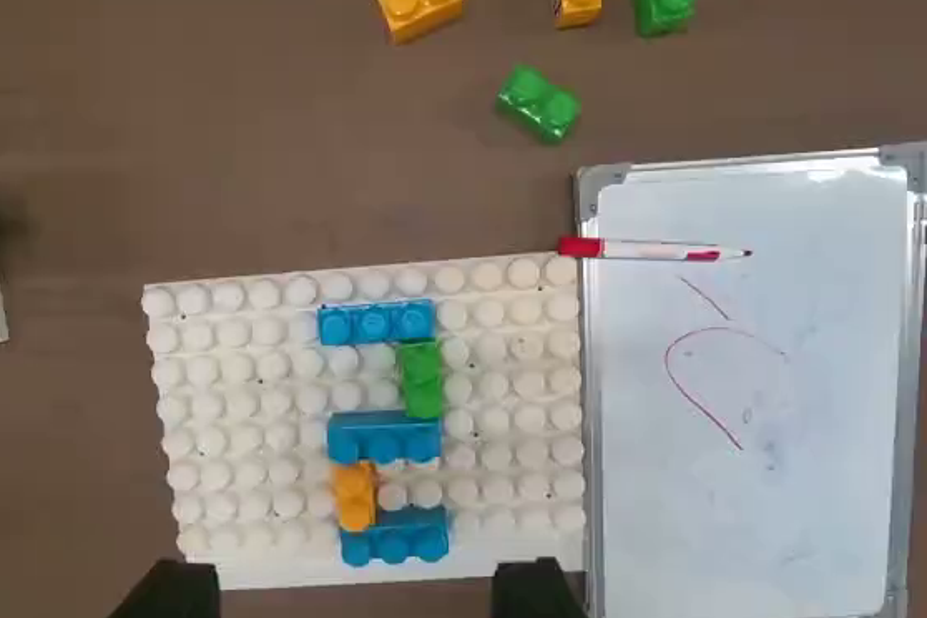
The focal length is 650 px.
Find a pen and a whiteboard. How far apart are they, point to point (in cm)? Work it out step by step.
Pen: at (655, 251), depth ≈ 54.3 cm
Whiteboard: at (794, 497), depth ≈ 57.9 cm
Difference across the image ≈ 25.9 cm
Depth difference = 57.9 − 54.3 = 3.6 cm
Straight-line distance = √(difference across the image² + depth difference²) = √(25.9² + 3.6²) = 26.1 cm
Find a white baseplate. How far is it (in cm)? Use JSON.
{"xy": [245, 431], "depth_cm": 57.2}
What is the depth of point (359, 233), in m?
0.574
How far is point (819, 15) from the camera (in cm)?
53.0
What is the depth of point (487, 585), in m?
0.619
